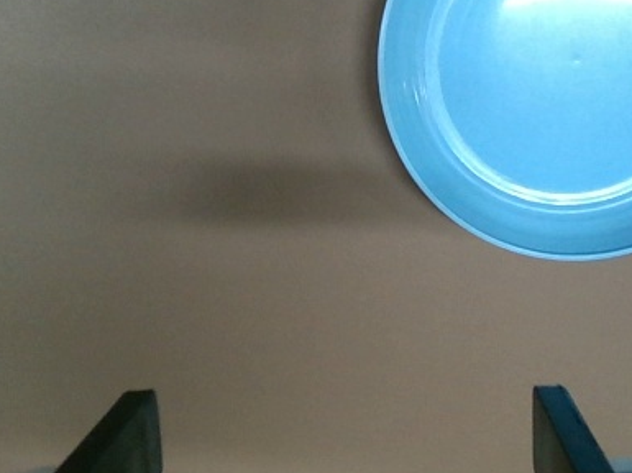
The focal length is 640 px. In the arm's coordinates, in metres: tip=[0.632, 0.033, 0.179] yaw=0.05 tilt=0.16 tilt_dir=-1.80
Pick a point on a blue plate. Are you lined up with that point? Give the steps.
Blue plate: at (591, 46)
Going straight down, the gripper lands at: (379, 188)
Offset right in the image ≈ 0.105 m
Offset up in the image ≈ 0.073 m
Image right, in the arm's axes = (cos(yaw), sin(yaw)) = (cos(0.05), sin(0.05)) = (0.999, 0.050)
Image up, in the arm's axes = (-sin(yaw), cos(yaw)) = (-0.050, 0.999)
Move = offset right × image right + offset up × image up = 0.105 × (0.999, 0.050) + 0.073 × (-0.050, 0.999) = (0.101, 0.078) m
Goal = tip + move = (0.632, 0.033) + (0.101, 0.078) = (0.733, 0.111) m
Distance to move = √(0.101² + 0.078²) = 0.128 m
Lined up (within 0.02 m)? 0.128 ≥ 0.02, so no
